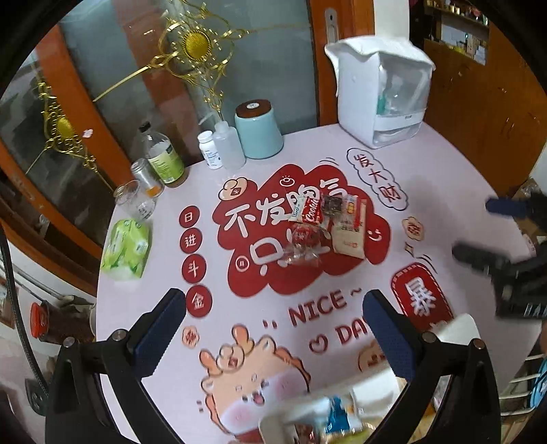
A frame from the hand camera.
Question: depth of point (371, 211)
Answer in centimetres.
Answer: 39.5

Question: If I drew a straight line from the white cabinet-like box at (383, 102) to the pink round table at (444, 178), how long would it be (centimetres)?
Answer: 25.9

Question: In the actual world, the green tissue pack at (127, 249) is how far from the teal canister at (258, 132) (centimetres)?
Answer: 41.0

Question: I want to know how far point (199, 219) is from point (197, 84). Answer in centimetres.
Answer: 35.1

Question: Distance from camera to the pink round table at (444, 178): does it exceed 74 centimetres? Answer yes or no.
Answer: no

Question: Please identify which of the green tissue pack at (127, 249) and the teal canister at (258, 132) is nearest the camera.
Answer: green tissue pack

Question: The white cabinet-like box at (383, 102): more than 18 centimetres from the lens or not? Answer yes or no.
Answer: yes

Question: Point (138, 135) or point (208, 73), farther from camera?
Answer: point (138, 135)

